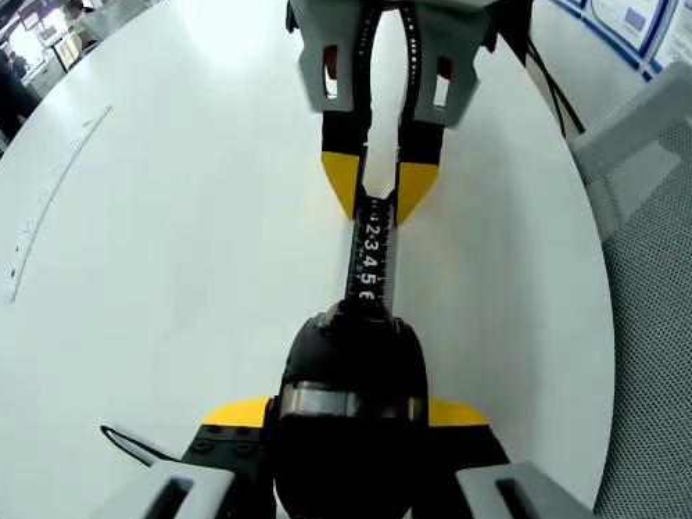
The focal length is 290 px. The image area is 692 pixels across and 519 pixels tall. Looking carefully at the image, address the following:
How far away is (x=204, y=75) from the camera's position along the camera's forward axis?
273 mm

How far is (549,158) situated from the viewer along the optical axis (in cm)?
21.1

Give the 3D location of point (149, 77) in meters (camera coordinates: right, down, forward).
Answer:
(-0.294, -0.272, 0.296)

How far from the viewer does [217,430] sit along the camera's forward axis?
0.075m

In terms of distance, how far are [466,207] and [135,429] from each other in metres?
0.266

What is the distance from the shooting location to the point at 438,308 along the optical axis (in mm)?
158

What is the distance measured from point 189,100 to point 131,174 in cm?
10.5

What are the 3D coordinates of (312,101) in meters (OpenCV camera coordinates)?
(-0.017, -0.078, 0.129)

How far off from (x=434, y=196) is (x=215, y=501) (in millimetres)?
197

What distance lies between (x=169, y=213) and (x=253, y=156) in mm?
76

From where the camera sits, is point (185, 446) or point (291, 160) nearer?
point (185, 446)

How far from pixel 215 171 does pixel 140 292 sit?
0.343ft

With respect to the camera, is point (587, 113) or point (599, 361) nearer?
point (599, 361)

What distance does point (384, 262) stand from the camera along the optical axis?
15.8 centimetres

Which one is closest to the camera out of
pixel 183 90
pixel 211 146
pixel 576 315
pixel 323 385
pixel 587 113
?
pixel 323 385

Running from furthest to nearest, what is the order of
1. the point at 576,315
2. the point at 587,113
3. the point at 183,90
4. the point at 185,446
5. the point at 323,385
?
the point at 587,113, the point at 183,90, the point at 576,315, the point at 185,446, the point at 323,385

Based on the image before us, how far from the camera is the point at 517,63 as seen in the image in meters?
0.296

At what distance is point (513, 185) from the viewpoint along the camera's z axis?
0.196m

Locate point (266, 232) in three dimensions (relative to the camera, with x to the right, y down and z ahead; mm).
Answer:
(-50, -17, 179)

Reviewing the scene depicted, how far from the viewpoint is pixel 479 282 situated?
0.164 metres

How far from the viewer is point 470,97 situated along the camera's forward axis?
114 millimetres

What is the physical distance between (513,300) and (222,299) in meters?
0.177

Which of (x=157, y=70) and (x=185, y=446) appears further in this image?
(x=157, y=70)
